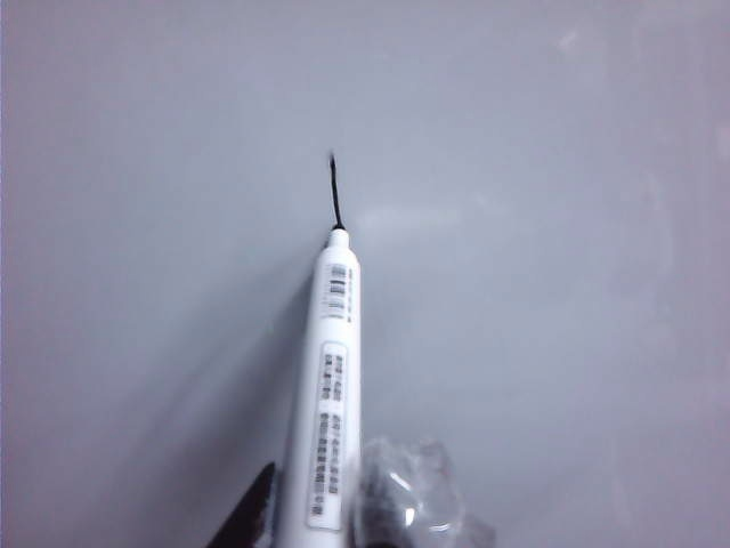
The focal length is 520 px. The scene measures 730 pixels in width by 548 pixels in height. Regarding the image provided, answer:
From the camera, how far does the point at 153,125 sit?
0.534ft

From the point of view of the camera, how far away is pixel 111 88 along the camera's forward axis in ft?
0.530

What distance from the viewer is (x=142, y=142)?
0.163 metres

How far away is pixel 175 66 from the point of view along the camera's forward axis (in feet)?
0.529

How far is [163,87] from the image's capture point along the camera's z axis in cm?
16.2

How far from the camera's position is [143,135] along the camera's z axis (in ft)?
0.534
